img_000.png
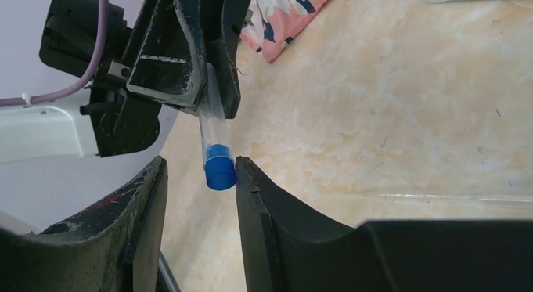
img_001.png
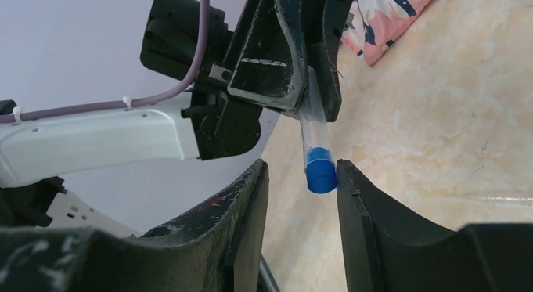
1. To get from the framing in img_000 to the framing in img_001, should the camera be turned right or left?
left
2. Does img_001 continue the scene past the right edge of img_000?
no
